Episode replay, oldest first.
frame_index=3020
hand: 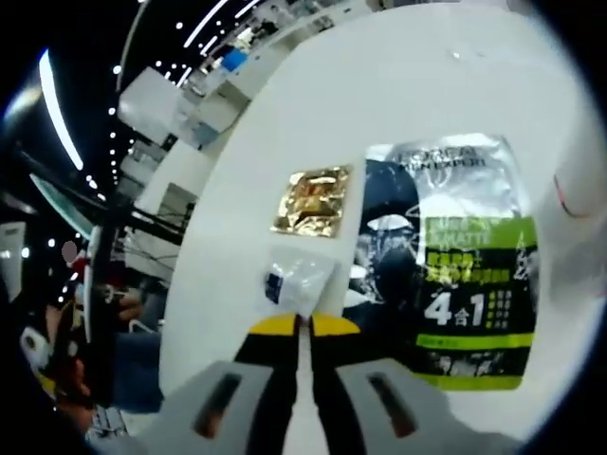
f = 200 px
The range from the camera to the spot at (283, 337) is 82 millimeters.
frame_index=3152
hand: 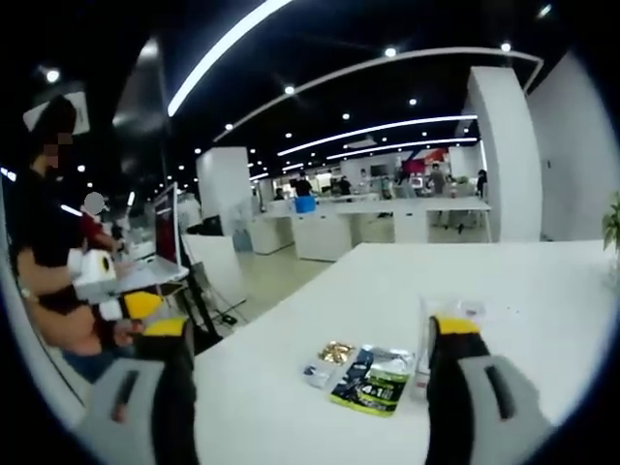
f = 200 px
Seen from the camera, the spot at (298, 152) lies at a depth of 5537 millimeters.
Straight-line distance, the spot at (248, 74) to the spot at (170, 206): 2716 millimeters.
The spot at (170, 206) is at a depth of 469 millimeters.
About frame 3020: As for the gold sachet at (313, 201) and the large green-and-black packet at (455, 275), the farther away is the gold sachet.
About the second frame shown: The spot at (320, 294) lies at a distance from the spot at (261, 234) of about 3246 millimeters.
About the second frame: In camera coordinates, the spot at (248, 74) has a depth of 2109 millimeters.
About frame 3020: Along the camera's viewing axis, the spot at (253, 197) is 221 millimeters out.
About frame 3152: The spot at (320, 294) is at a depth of 656 millimeters.
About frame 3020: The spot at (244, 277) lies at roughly 178 millimeters from the camera.
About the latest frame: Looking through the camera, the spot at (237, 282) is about 2034 millimeters away.
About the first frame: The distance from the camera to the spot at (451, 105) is 112 millimeters.
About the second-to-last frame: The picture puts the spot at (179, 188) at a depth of 1477 millimeters.
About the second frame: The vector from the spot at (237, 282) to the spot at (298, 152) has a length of 4501 millimeters.
